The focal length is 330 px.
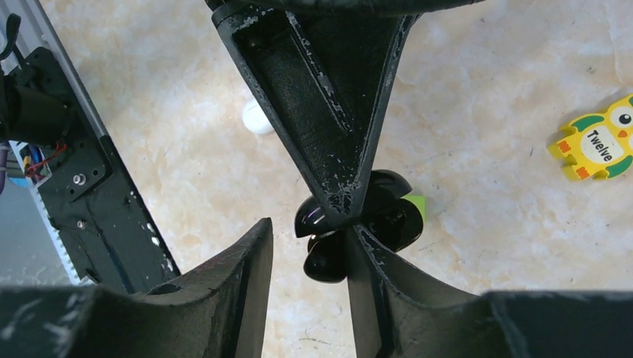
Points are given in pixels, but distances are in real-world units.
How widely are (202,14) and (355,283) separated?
37.5 cm

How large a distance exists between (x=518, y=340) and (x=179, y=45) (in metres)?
0.429

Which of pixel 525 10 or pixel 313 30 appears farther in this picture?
pixel 525 10

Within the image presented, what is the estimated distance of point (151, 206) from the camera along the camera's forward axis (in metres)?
0.379

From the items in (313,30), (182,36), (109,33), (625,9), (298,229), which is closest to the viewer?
(313,30)

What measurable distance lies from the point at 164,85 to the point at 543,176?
0.402 metres

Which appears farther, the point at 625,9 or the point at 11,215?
the point at 11,215

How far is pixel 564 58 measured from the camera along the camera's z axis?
286 millimetres

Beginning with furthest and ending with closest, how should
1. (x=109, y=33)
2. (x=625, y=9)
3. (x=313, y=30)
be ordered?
(x=109, y=33), (x=625, y=9), (x=313, y=30)

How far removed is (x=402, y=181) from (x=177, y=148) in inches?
12.12

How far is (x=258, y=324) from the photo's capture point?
0.352 feet

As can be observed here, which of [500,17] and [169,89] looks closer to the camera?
[500,17]

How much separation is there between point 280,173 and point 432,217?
0.155 meters

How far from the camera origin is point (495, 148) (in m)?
0.296

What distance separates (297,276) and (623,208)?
0.290 metres

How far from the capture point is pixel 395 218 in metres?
0.149

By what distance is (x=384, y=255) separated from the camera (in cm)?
10.0

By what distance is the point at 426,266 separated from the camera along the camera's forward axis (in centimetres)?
30.4

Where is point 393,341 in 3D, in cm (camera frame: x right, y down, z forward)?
(1.4, 3.0, 6.2)

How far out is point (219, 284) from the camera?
76mm

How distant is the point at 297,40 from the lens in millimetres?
115

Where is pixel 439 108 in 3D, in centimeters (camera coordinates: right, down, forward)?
(11.5, -6.6, 30.9)

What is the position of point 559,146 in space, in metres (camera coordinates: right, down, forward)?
(0.200, -0.027, 0.268)
